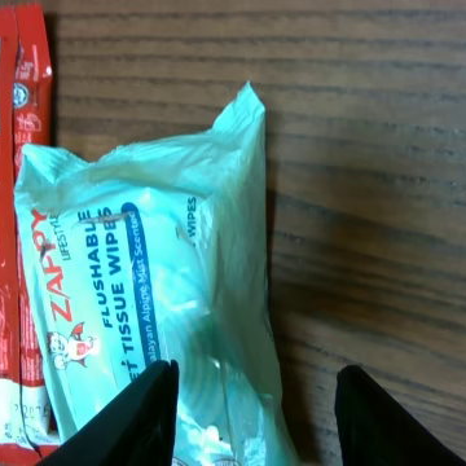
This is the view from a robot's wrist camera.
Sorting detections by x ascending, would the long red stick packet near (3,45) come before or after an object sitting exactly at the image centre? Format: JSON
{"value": "before"}
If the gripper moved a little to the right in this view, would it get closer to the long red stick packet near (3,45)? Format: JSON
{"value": "no"}
